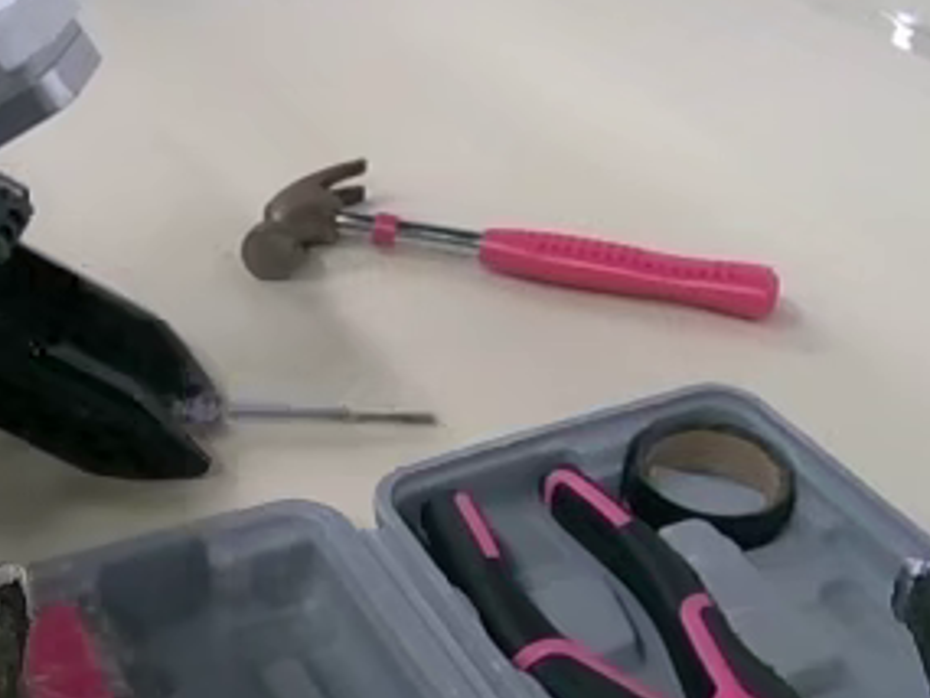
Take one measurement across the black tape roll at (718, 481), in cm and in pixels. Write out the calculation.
Actual span ≈ 4.3 cm
Edge pixels: (627, 459), (795, 501)
Span in the image = √((795 - 627)² + (501 - 459)²) = 173 px
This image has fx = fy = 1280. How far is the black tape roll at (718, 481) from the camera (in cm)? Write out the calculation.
Depth = focal length × actual span / span in the image = 1280 × 4.3 / 173 = 31.8 cm
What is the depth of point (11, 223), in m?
0.321
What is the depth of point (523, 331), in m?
0.424
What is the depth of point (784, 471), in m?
0.332
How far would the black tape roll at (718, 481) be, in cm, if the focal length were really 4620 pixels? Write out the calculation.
Depth = focal length × actual span / span in the image = 4620 × 4.3 / 173 = 114.8 cm
